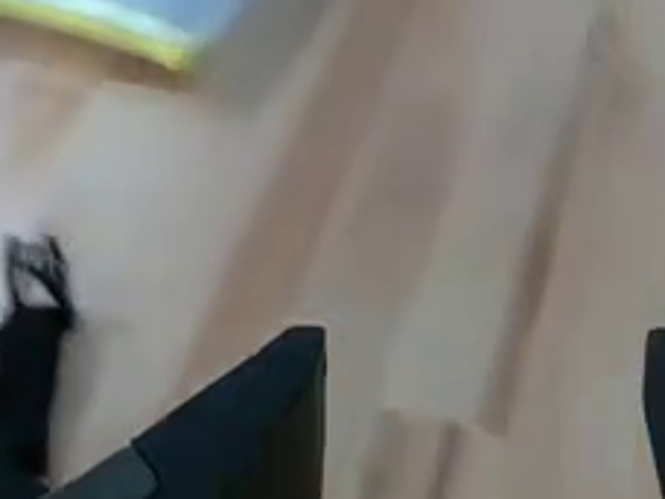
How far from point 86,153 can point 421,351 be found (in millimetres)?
179

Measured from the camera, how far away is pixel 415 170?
382mm

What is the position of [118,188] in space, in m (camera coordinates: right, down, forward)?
(-0.089, -0.026, 0.403)

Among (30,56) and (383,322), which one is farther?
(30,56)

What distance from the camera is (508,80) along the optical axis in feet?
1.324

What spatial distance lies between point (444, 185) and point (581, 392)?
0.339 ft

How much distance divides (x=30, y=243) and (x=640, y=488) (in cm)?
25.3

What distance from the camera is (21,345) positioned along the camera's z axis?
351 mm

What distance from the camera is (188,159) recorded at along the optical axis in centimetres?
40.7

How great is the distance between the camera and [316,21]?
1.461 ft

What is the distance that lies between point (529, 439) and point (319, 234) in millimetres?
116

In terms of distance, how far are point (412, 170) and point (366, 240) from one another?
0.039 metres

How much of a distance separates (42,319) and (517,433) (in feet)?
0.583

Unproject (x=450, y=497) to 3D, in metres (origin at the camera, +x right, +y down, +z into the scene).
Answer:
(0.038, 0.079, 0.302)

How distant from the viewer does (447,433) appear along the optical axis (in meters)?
0.314

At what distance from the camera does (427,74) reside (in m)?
0.413

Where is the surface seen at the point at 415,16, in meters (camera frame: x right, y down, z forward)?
(0.040, -0.109, 0.437)

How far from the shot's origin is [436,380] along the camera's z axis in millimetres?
326

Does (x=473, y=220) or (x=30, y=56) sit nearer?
(x=473, y=220)

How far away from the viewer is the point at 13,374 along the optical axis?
1.130 ft
